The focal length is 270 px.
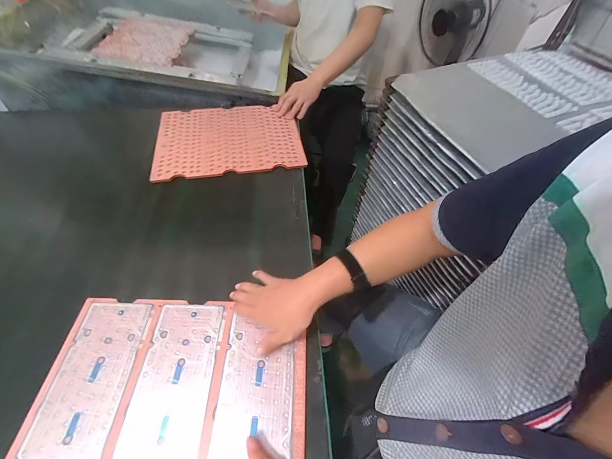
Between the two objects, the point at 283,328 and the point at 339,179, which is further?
the point at 339,179

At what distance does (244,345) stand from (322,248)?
0.837m

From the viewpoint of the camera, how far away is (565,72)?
691mm

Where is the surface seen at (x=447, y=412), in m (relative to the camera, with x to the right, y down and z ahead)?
(0.153, 0.197, 0.296)

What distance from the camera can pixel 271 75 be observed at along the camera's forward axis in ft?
4.296

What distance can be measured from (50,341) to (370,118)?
5.572ft

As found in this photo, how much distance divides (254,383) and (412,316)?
1.066 ft

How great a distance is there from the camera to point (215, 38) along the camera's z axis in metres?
1.196

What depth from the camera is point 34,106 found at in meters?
0.937

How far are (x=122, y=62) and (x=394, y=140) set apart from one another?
96.8cm

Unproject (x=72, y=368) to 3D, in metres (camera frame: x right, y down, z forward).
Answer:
(-0.353, 0.210, 0.414)

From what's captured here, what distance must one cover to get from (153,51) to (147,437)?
121.8 centimetres

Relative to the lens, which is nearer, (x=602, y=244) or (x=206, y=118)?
(x=602, y=244)

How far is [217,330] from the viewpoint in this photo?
457 mm

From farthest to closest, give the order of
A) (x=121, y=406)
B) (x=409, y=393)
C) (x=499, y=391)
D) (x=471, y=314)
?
(x=121, y=406) > (x=409, y=393) > (x=471, y=314) > (x=499, y=391)

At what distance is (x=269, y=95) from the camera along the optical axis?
0.861m

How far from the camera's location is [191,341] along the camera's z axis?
44.4 centimetres

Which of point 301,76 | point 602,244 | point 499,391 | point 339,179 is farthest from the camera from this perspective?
point 339,179

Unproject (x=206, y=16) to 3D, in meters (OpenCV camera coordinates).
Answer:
(-0.474, -1.020, 1.313)

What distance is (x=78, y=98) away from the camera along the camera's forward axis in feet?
3.014

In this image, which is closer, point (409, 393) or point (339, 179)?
point (409, 393)

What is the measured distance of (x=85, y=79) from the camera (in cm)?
86.4

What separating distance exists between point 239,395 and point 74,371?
25.2 centimetres
